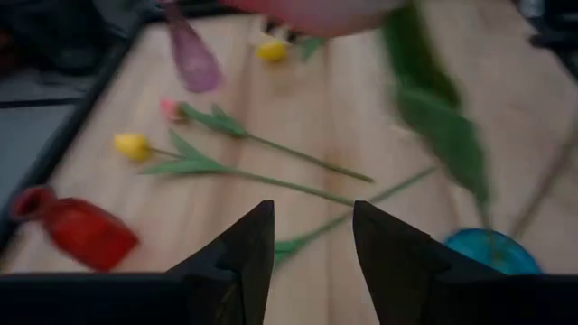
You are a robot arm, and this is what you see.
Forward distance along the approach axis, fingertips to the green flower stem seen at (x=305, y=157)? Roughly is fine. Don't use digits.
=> Twenty-six centimetres
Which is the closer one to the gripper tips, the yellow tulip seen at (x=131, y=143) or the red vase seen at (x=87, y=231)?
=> The red vase
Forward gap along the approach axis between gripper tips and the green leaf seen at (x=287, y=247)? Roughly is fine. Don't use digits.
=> Seventeen centimetres
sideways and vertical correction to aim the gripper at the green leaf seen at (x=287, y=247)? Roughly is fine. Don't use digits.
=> One centimetre to the left, thirteen centimetres down
